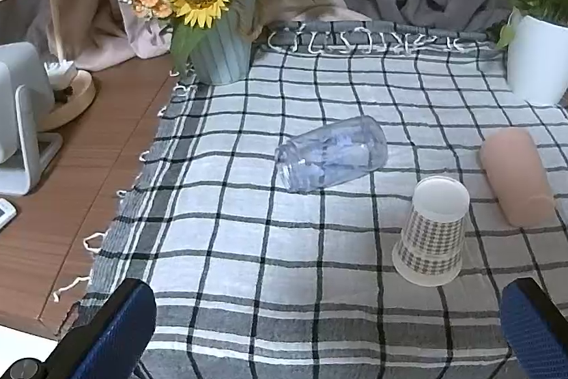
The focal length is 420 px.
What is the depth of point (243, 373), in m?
0.342
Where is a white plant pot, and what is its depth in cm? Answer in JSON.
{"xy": [545, 60], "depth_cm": 58.5}
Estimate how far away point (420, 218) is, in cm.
35.0
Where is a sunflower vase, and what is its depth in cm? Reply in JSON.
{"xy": [216, 6], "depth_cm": 51.1}
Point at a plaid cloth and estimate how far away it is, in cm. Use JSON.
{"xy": [263, 272], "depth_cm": 39.8}
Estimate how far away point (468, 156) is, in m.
0.535
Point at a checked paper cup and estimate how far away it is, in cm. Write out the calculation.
Pixel: (432, 237)
Edges: (402, 227), (464, 236)
Apparent span = sqrt((464 - 402)^2 + (236 - 227)^2) = 63 px
Real span ≈ 5.6 cm
Distance from the camera = focal length * real span / apparent span = 420 * 5.6 / 63 = 37.3 cm
